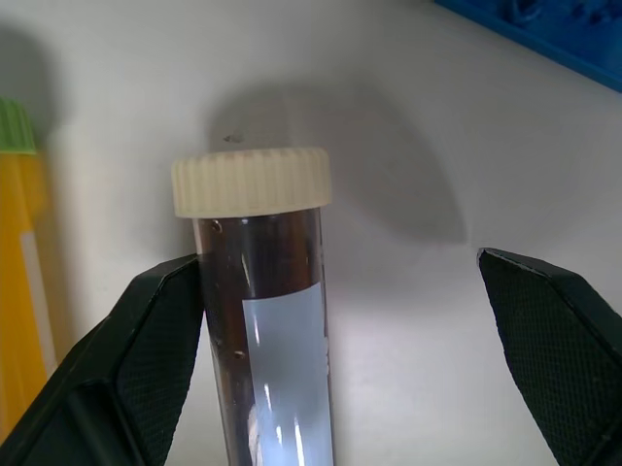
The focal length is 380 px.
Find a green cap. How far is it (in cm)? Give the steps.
Location: (16, 130)
Edge pixels: (17, 104), (17, 152)
Size in pixels = 152 - 104 = 48 px
Physical size ≈ 1.0 cm
Distance from the camera = focal length × physical size / size in pixels = 380 × 1.0 / 48 = 7.9 cm
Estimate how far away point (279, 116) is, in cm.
9.9
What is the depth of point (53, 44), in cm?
9.1
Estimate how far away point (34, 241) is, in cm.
8.9
